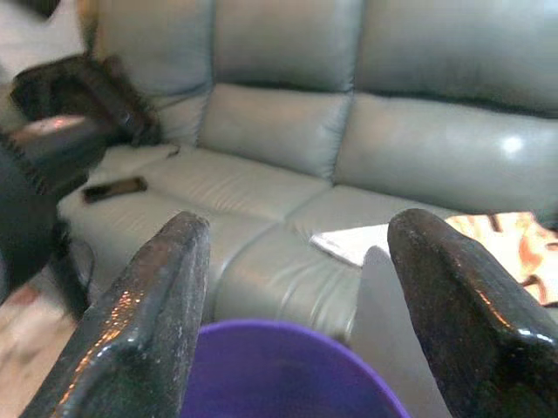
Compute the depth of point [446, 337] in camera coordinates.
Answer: Close to 7.1 cm.
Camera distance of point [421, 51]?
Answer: About 80.3 cm from the camera.
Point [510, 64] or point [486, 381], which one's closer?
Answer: That's point [486, 381].
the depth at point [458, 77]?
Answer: 79.6 cm or so.
